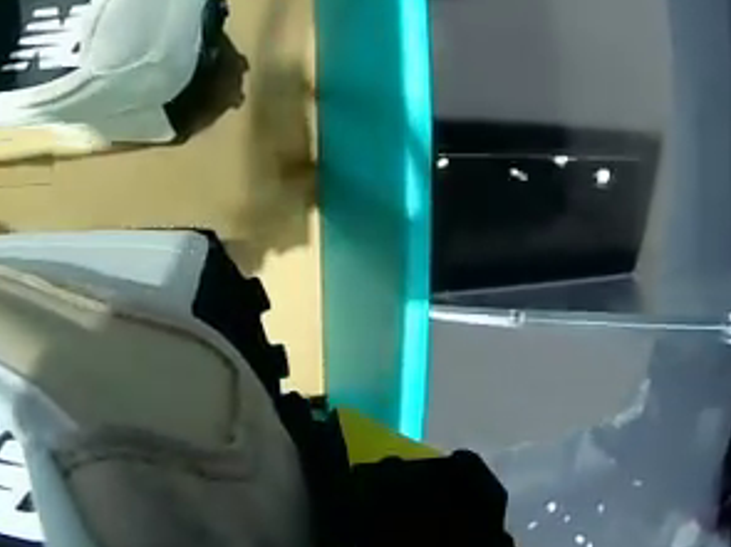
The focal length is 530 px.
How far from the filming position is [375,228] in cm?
19.0

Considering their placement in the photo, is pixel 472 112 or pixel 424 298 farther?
pixel 472 112

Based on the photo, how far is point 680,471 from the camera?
466 mm

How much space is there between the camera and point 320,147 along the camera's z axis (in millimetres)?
271

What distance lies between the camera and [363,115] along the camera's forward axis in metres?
0.19

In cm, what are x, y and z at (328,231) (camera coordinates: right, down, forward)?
(-1.9, -2.2, 26.9)

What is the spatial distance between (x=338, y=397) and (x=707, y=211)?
346mm

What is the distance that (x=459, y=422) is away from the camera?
356 millimetres

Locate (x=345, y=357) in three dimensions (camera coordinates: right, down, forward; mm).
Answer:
(-9, 41, 252)

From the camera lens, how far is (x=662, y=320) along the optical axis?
15.45 inches

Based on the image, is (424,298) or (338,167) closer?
(424,298)

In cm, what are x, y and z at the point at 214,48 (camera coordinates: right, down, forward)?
(-6.0, -9.0, 18.9)

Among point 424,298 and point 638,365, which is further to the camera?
point 638,365

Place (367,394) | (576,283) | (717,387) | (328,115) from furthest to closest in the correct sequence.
(717,387) → (576,283) → (328,115) → (367,394)

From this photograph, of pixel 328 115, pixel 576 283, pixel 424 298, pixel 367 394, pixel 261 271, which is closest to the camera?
pixel 424 298

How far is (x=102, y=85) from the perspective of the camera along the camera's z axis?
0.498ft

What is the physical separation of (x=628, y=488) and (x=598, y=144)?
0.34 m

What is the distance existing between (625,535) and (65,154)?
610 mm

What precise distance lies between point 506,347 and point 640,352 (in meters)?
0.14

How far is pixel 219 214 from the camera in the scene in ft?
0.89

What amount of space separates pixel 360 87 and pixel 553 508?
1.308 feet

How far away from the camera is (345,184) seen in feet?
0.74

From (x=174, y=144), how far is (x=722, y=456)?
2.126 feet
